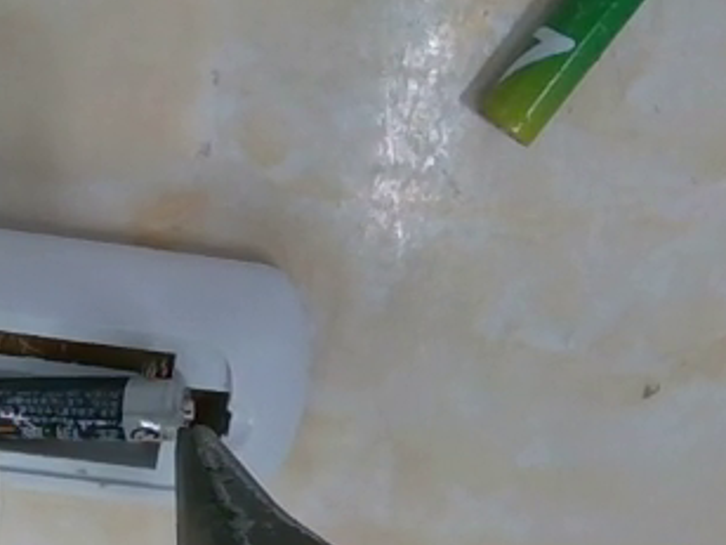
Question: Guess how far the dark battery at (x=43, y=406) is from the lens. Report lengths in mm.
Answer: 156

Question: need distance the green battery at (x=592, y=10) to the spot at pixel (x=24, y=218)
Report lengths in mm.
Answer: 96

Question: Going by depth from the camera, is the spot at pixel (x=512, y=329) the nearer one relative to the spot at pixel (x=50, y=350)? (Y/N)
Answer: N.

Question: What is the distance between the dark battery at (x=43, y=406) and the spot at pixel (x=656, y=71), measured point to point in mm?
Answer: 116

Question: What's the camera depth reading for the green battery at (x=592, y=10) in mm?
Answer: 171

Question: Camera-to-spot at pixel (x=656, y=71) range in mm?
Answer: 187

Question: Give me the depth of the spot at pixel (x=484, y=230). Report lengths in mm.
Answer: 189

